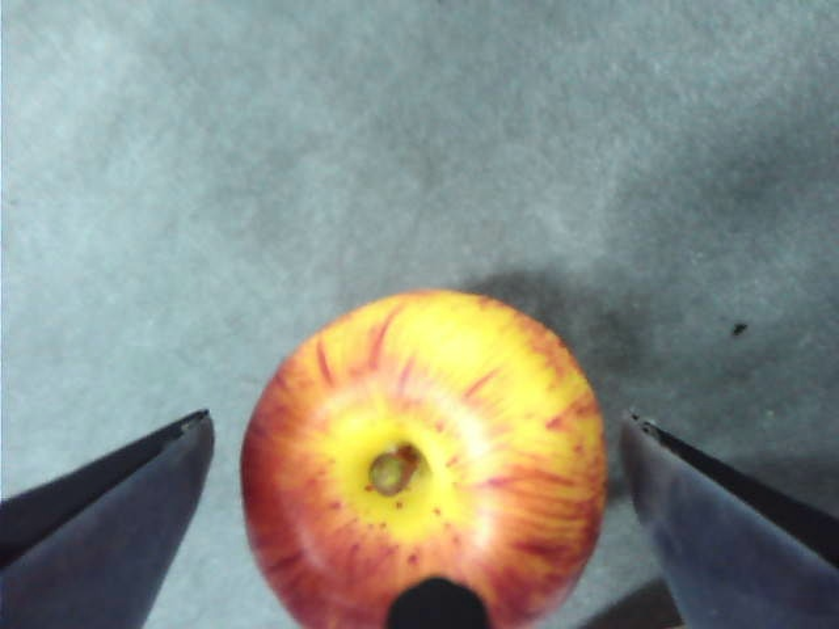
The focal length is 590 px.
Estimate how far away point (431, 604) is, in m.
0.08
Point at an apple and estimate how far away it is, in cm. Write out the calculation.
Position in the image: (428, 457)
Edge pixels: (241, 459), (606, 459)
Span in pixels = 606 − 241 = 365 px
Actual span ≈ 6.6 cm
Distance from the camera = focal length × actual span ÷ span in pixels = 590 × 6.6 ÷ 365 = 10.7 cm
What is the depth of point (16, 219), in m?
0.19
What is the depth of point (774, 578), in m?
0.07
